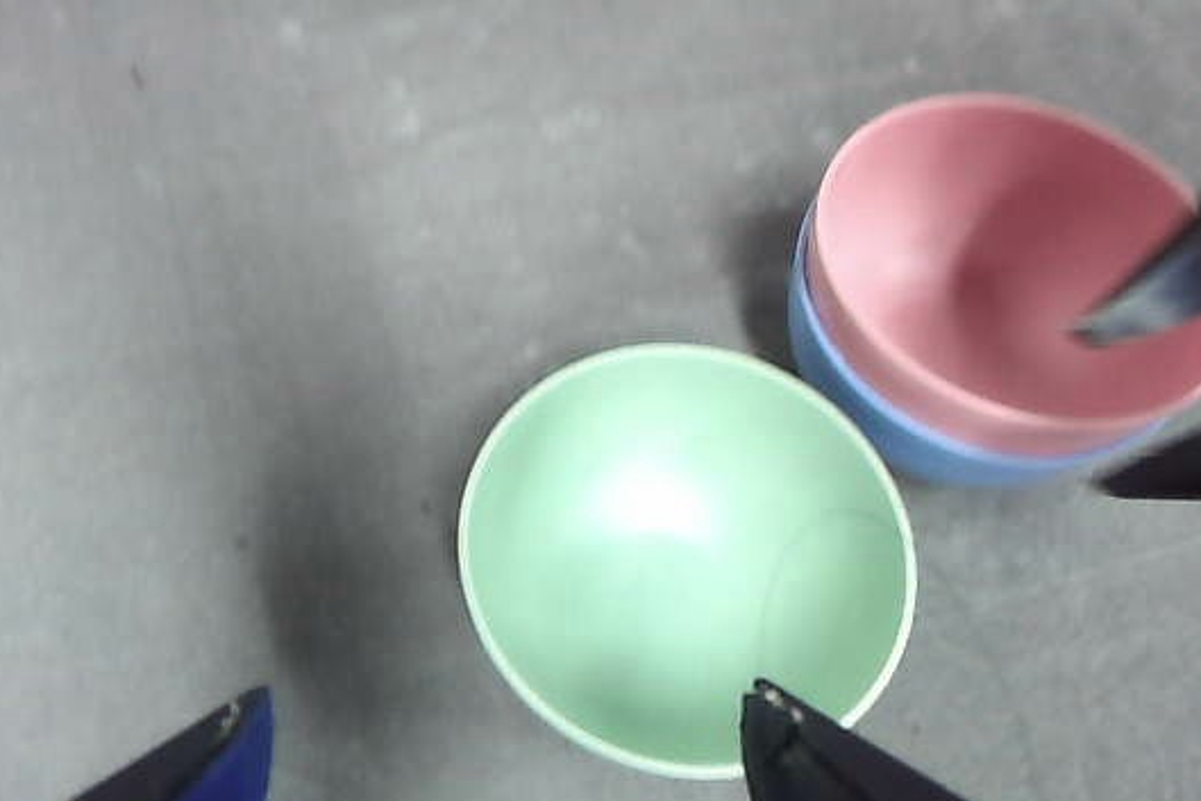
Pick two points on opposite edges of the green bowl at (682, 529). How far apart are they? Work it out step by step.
Physical size ≈ 15.0 cm
Edges: (486, 649), (882, 463)
Size in pixels = √((882 - 486)² + (649 - 463)²) = 438 px
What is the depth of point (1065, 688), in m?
0.40
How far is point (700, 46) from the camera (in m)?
0.53
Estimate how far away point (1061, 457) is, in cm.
35.5
